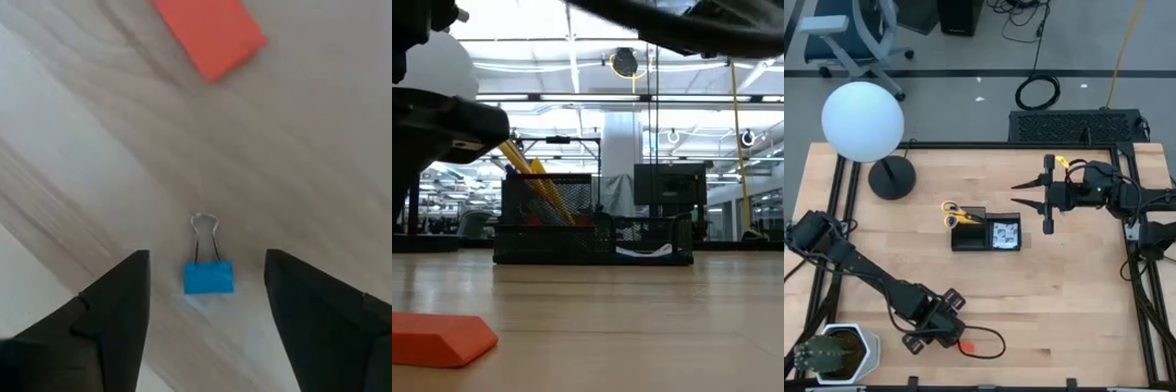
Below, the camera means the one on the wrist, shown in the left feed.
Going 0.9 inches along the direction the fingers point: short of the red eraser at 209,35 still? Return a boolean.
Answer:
False
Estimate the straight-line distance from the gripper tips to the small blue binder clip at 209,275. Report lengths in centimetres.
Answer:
The small blue binder clip at 209,275 is 0.5 centimetres away.
